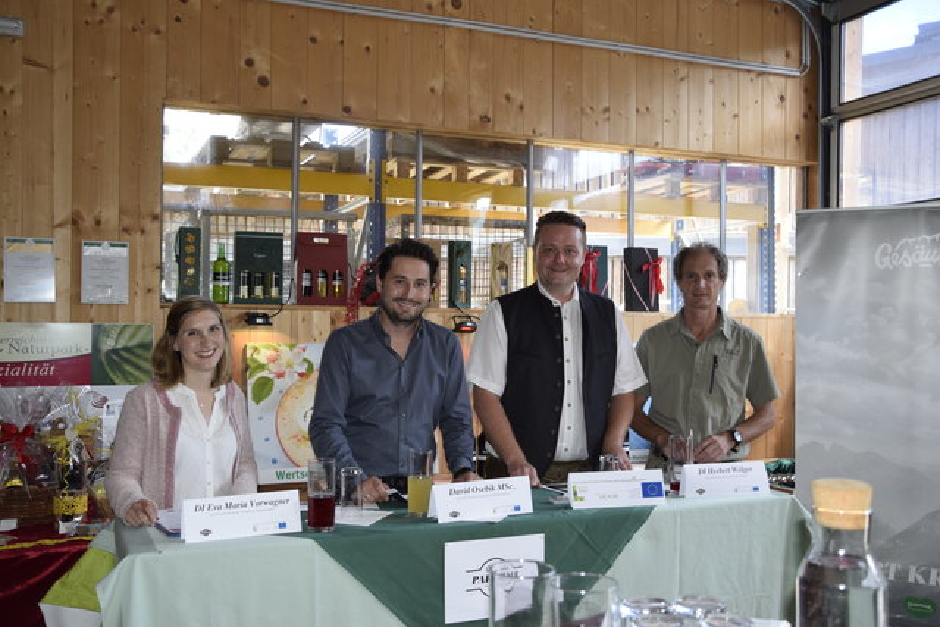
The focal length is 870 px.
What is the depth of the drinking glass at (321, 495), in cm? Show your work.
Endpoints: (321, 458), (321, 531)
Physical span ≈ 16.7 cm
Span in pixels = 531 - 458 = 73 px
Depth = focal length × physical span / span in pixels = 870 × 16.7 / 73 = 199.0 cm
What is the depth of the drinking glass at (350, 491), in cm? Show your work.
Endpoints: (350, 466), (350, 516)
Physical span ≈ 12.3 cm
Span in pixels = 516 - 466 = 50 px
Depth = focal length × physical span / span in pixels = 870 × 12.3 / 50 = 214.0 cm
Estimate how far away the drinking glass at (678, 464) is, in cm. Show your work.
Endpoints: (684, 435), (677, 495)
Physical span ≈ 17.0 cm
Span in pixels = √((684 - 677)² + (495 - 435)²) = 60 px
Depth = focal length × physical span / span in pixels = 870 × 17.0 / 60 = 246.5 cm
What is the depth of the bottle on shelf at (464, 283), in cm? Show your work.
Endpoints: (464, 263), (462, 307)
Physical span ≈ 29.0 cm
Span in pixels = √((464 - 462)² + (307 - 263)²) = 44 px
Depth = focal length × physical span / span in pixels = 870 × 29.0 / 44 = 573.4 cm
